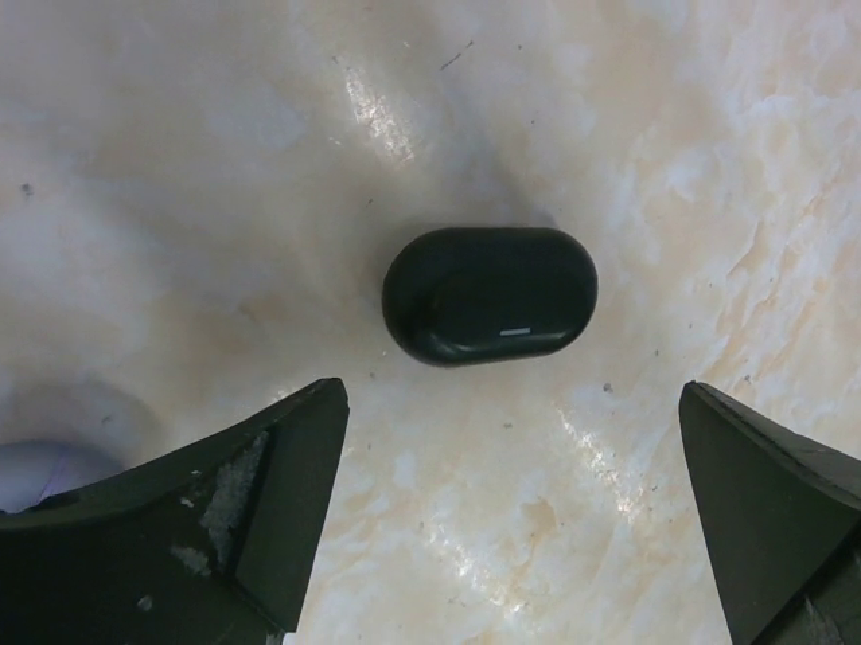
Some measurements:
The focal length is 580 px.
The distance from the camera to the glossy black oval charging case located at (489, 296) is 16 centimeters.
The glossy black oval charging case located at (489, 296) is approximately 4 centimeters in width.
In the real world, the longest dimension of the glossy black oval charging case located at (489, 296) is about 6 centimeters.
